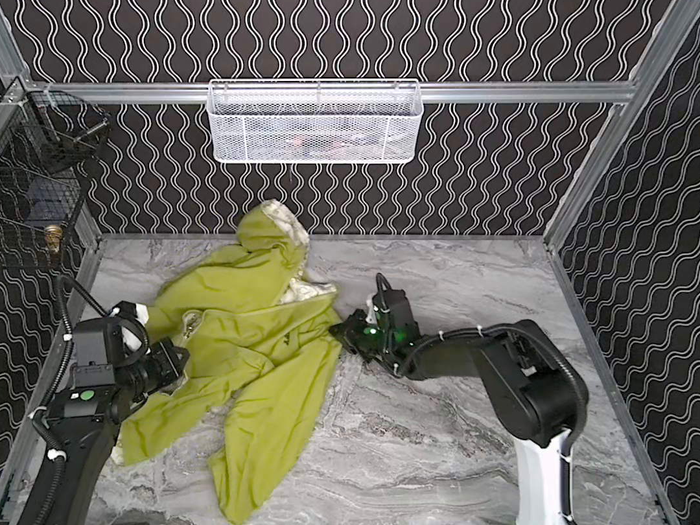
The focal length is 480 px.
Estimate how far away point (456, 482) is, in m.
0.853
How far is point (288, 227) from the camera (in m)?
1.145
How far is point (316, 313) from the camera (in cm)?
101.1
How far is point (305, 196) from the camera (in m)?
1.157
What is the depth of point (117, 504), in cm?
83.0
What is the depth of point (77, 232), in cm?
121.1
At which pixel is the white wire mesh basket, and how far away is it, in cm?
(374, 128), 96.0 cm
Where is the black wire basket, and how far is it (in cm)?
(19, 196), 94.9 cm
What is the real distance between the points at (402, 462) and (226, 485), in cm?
31.5
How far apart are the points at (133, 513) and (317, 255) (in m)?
0.674
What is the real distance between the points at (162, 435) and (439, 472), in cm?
50.9
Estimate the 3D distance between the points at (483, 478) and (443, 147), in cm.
68.3
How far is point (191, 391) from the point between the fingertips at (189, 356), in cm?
12.4
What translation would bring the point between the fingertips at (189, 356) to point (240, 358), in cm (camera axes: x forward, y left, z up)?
11.2, -7.3, -1.9
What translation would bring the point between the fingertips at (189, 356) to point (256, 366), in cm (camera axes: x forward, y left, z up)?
11.0, -10.6, -3.4
